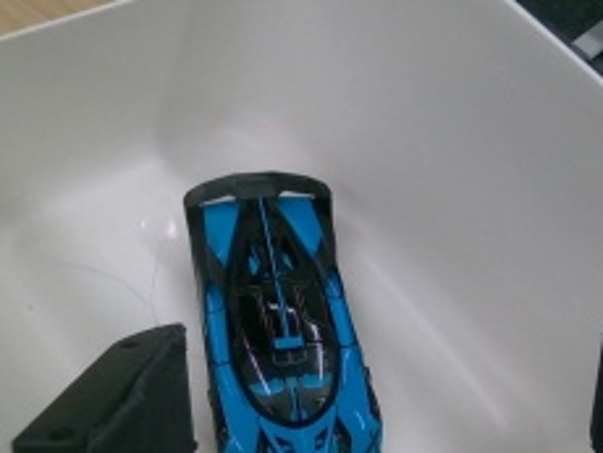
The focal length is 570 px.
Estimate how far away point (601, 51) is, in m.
1.454
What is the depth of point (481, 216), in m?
0.241
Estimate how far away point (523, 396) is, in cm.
26.3
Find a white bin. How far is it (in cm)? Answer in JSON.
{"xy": [1, 161], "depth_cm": 25.1}
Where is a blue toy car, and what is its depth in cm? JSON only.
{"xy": [294, 399], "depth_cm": 22.9}
